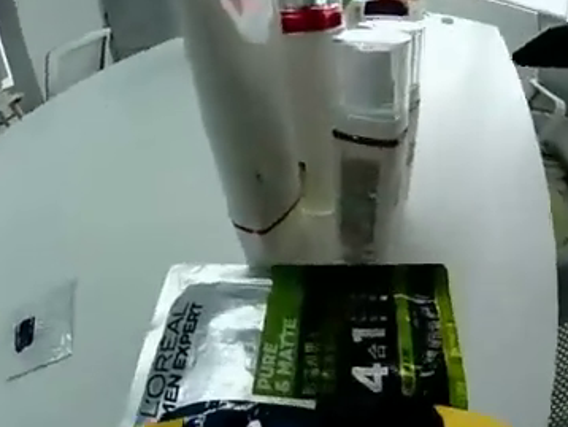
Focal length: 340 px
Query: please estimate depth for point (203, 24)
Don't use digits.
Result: ten centimetres
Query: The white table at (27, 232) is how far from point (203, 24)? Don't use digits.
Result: twenty-nine centimetres
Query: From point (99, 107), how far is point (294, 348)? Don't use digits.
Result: sixty-one centimetres
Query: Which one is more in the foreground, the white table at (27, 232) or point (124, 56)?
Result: the white table at (27, 232)
